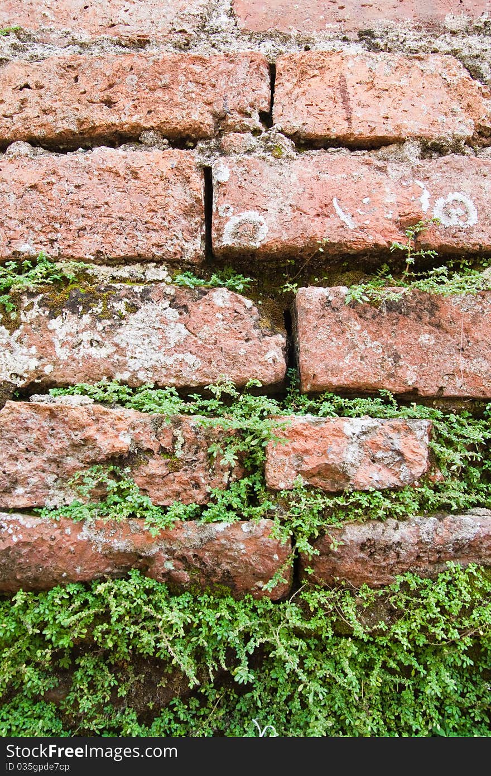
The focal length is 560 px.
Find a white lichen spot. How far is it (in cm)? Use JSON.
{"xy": [245, 230], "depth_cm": 50.7}
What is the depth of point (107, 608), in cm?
42.7
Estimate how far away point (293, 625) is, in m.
0.421
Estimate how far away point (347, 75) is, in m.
0.560
